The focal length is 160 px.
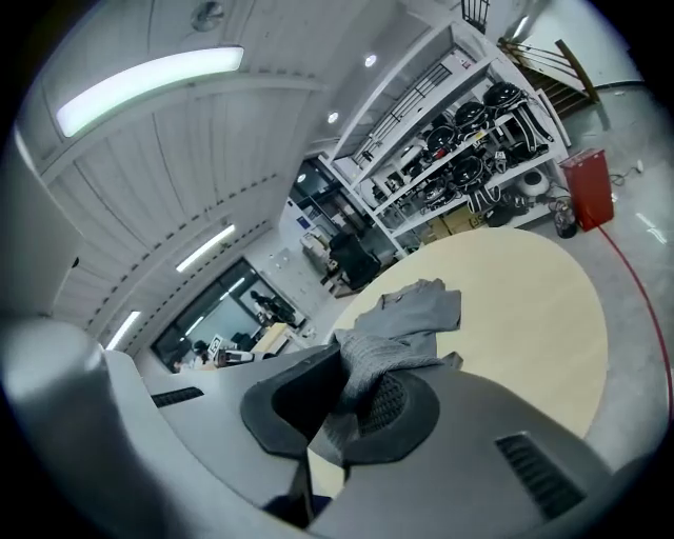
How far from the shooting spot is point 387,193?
197.1 centimetres

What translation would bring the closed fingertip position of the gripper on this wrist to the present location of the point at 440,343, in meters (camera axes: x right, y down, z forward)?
(0.241, 0.129, 0.224)

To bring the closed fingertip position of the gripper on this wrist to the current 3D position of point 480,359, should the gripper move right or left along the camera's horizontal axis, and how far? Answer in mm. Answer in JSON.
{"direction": "right", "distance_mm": 277}

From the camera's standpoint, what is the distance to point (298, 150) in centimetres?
228.8

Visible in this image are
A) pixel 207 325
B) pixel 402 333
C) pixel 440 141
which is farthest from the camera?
pixel 207 325

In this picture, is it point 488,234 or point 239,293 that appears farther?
point 239,293

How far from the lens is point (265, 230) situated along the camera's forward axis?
4.257 m

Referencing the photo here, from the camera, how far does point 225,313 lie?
351.6cm

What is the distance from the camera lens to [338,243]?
2441mm

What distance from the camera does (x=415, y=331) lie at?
1.291 feet

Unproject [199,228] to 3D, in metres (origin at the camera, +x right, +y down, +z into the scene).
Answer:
(-2.232, -0.611, 1.930)

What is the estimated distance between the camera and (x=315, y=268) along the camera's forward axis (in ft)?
15.591

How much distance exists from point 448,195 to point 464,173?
0.976 feet

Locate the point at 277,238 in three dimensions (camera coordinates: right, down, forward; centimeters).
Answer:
(-195.3, -88.3, 444.2)

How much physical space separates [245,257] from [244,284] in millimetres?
748

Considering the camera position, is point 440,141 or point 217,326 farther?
point 217,326

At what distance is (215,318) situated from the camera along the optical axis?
335.2 cm

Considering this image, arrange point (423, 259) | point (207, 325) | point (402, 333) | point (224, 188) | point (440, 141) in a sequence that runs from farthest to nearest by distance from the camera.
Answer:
point (207, 325)
point (224, 188)
point (440, 141)
point (423, 259)
point (402, 333)

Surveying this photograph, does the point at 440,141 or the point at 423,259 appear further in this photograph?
the point at 440,141

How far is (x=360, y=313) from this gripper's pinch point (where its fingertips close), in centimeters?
69.7

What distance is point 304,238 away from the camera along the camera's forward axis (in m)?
4.665

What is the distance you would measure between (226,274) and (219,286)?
0.395m

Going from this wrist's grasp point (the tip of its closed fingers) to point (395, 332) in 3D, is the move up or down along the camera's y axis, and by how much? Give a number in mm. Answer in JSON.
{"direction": "down", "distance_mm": 139}

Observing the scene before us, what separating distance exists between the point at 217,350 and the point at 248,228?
4.070 meters

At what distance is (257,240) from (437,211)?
436.4 cm

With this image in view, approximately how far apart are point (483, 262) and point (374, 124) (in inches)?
82.18

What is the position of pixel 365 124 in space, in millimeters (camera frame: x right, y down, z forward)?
(244, -1601, 1410)
